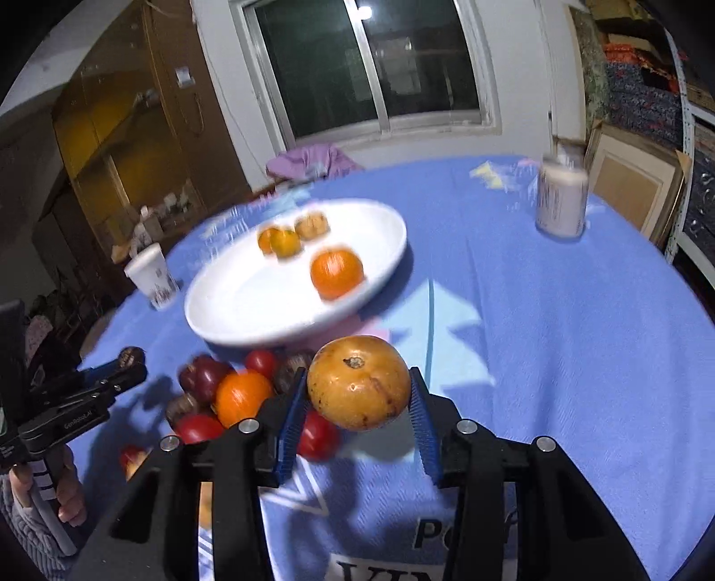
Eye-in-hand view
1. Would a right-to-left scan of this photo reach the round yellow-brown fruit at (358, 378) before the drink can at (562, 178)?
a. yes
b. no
b
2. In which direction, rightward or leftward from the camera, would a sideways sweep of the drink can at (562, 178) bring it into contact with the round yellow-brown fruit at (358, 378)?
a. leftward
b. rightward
a
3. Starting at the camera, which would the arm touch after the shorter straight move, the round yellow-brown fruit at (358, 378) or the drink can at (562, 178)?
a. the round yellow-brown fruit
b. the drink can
a
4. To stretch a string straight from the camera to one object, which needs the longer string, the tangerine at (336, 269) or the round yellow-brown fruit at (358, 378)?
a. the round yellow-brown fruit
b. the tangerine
b
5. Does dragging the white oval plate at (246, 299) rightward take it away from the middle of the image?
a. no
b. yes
a
